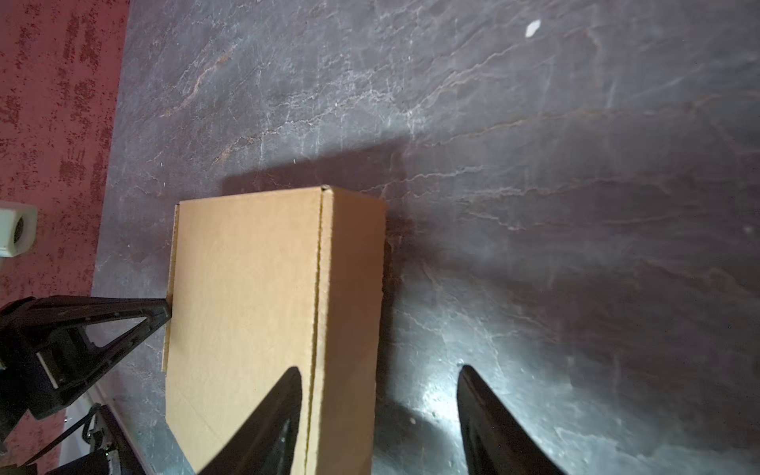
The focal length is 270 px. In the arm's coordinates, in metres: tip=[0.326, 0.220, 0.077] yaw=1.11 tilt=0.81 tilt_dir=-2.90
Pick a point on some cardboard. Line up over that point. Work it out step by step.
Cardboard: pixel (275, 279)
Spot straight below the gripper: (437, 340)
Offset right in the image: about -0.063 m
Offset up in the image: about 0.032 m
Image right, in the arm's axes = (cos(yaw), sin(yaw)) = (cos(1.11), sin(1.11)) = (0.445, 0.896)
Image up, in the arm's axes = (-sin(yaw), cos(yaw)) = (-0.896, 0.445)
Move = offset right * image right + offset up * image up = -0.063 * (0.445, 0.896) + 0.032 * (-0.896, 0.445) = (-0.057, -0.042) m
Goal = tip + move = (0.326, 0.220) + (-0.057, -0.042) = (0.269, 0.178) m
Distance to move = sqrt((-0.057)^2 + (-0.042)^2) = 0.071 m
Lined up already (within 0.02 m)? 0.071 >= 0.02, so no
